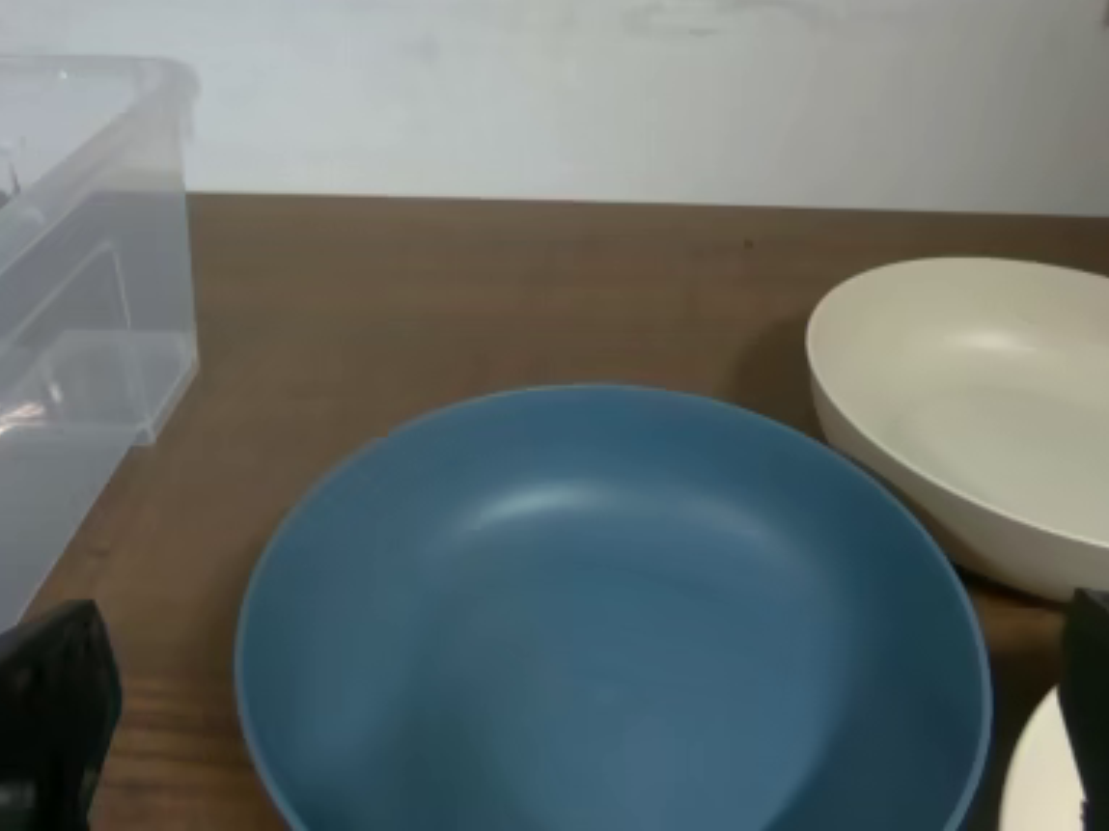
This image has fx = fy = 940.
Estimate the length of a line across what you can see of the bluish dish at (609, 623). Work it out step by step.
Real size ≈ 19.8 cm
Edges: (244, 608), (968, 608)
Size in the image = 968 - 244 = 724 px
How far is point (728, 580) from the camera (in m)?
0.33
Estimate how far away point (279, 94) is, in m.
0.60
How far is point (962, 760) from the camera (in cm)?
22.3
